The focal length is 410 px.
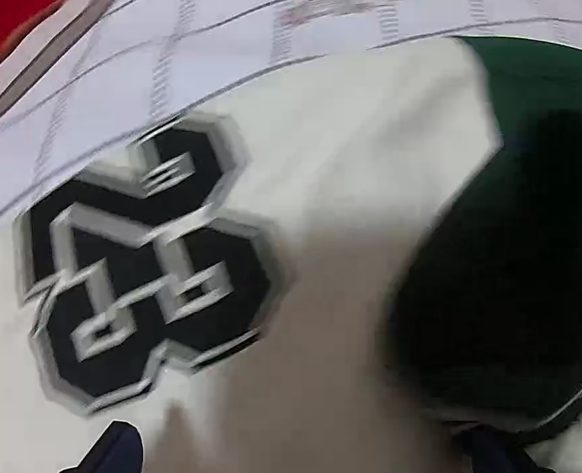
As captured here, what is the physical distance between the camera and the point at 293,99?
0.184 metres

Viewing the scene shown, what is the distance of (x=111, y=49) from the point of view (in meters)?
0.200

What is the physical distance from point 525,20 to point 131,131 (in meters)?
0.248

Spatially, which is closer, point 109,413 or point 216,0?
point 109,413

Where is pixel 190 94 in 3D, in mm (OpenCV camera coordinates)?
(-48, -70, 187)

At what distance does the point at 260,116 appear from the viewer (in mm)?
181

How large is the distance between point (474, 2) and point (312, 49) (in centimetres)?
12.1

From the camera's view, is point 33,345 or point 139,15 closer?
point 33,345

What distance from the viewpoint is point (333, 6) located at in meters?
0.207

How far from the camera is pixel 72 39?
20.2cm

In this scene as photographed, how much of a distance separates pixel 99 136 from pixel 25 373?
0.377 ft

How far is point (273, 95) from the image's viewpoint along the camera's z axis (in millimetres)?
185

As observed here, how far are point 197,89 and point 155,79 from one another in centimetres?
2.5

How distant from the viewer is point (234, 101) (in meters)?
0.184

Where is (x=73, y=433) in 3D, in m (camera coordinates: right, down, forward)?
(-0.092, 0.077, 0.138)

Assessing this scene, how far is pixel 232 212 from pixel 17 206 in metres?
0.113

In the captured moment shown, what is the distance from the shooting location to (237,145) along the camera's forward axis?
0.176 m

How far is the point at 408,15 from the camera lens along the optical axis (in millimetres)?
206

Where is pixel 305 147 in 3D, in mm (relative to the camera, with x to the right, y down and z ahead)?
(6, -39, 176)

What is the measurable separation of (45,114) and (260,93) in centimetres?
11.8
